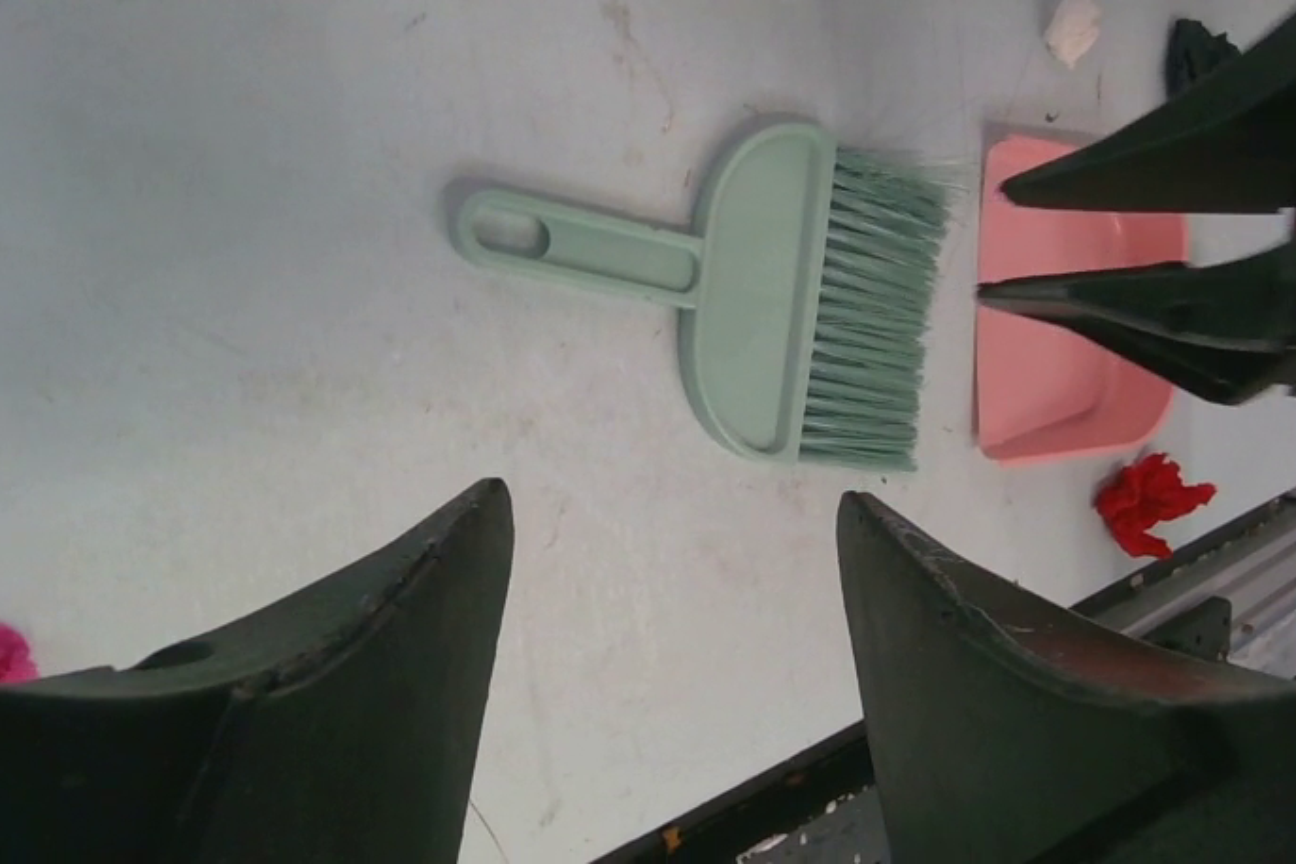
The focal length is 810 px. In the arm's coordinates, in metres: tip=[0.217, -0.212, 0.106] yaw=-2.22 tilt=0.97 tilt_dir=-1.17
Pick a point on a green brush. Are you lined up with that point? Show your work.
Green brush: pixel (800, 278)
Where the gripper would land, going straight down: (467, 455)
Gap right in the picture: about 0.127 m
Gap up in the picture: about 0.055 m
Picture right, in the arm's axes = (cos(yaw), sin(yaw)) = (cos(-2.22), sin(-2.22)) = (-0.605, -0.797)
Picture up, in the arm's axes = (-sin(yaw), cos(yaw)) = (0.797, -0.605)
Move = gap right * picture right + gap up * picture up = 0.127 * (-0.605, -0.797) + 0.055 * (0.797, -0.605) = (-0.033, -0.134) m
Target = tip + move = (0.217, -0.212) + (-0.033, -0.134) = (0.184, -0.346) m
Length of the move = sqrt((-0.033)^2 + (-0.134)^2) = 0.138 m
Lined up (within 0.02 m)? 0.138 >= 0.02, so no
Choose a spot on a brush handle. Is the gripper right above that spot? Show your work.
Brush handle: pixel (544, 240)
Where the gripper would land, going straight down: (467, 455)
Gap right in the picture: about 0.025 m
Gap up in the picture: about 0.062 m
Picture right, in the arm's axes = (cos(yaw), sin(yaw)) = (cos(-2.22), sin(-2.22)) = (-0.605, -0.797)
Picture up, in the arm's axes = (-sin(yaw), cos(yaw)) = (0.797, -0.605)
Move = gap right * picture right + gap up * picture up = 0.025 * (-0.605, -0.797) + 0.062 * (0.797, -0.605) = (0.034, -0.057) m
Target = tip + move = (0.217, -0.212) + (0.034, -0.057) = (0.251, -0.269) m
Length of the move = sqrt(0.034^2 + (-0.057)^2) = 0.066 m
Lined up (within 0.02 m)? 0.066 >= 0.02, so no
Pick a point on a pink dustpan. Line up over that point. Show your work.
Pink dustpan: pixel (1072, 402)
Where the gripper would land, going straight down: (467, 455)
Gap right in the picture: about 0.318 m
Gap up in the picture: about 0.001 m
Picture right, in the arm's axes = (cos(yaw), sin(yaw)) = (cos(-2.22), sin(-2.22)) = (-0.605, -0.797)
Picture up, in the arm's axes = (-sin(yaw), cos(yaw)) = (0.797, -0.605)
Move = gap right * picture right + gap up * picture up = 0.318 * (-0.605, -0.797) + 0.001 * (0.797, -0.605) = (-0.192, -0.254) m
Target = tip + move = (0.217, -0.212) + (-0.192, -0.254) = (0.025, -0.466) m
Length of the move = sqrt((-0.192)^2 + (-0.254)^2) = 0.318 m
Lined up before moving (within 0.02 m)? 0.318 >= 0.02, so no
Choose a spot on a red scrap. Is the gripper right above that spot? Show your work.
Red scrap: pixel (1144, 497)
Where the gripper would land, going straight down: (467, 455)
Gap right in the picture: about 0.377 m
Gap up in the picture: about -0.054 m
Picture right, in the arm's axes = (cos(yaw), sin(yaw)) = (cos(-2.22), sin(-2.22)) = (-0.605, -0.797)
Picture up, in the arm's axes = (-sin(yaw), cos(yaw)) = (0.797, -0.605)
Move = gap right * picture right + gap up * picture up = 0.377 * (-0.605, -0.797) + (-0.054) * (0.797, -0.605) = (-0.271, -0.268) m
Target = tip + move = (0.217, -0.212) + (-0.271, -0.268) = (-0.054, -0.480) m
Length of the move = sqrt((-0.271)^2 + (-0.268)^2) = 0.381 m
Lined up (within 0.02 m)? 0.381 >= 0.02, so no
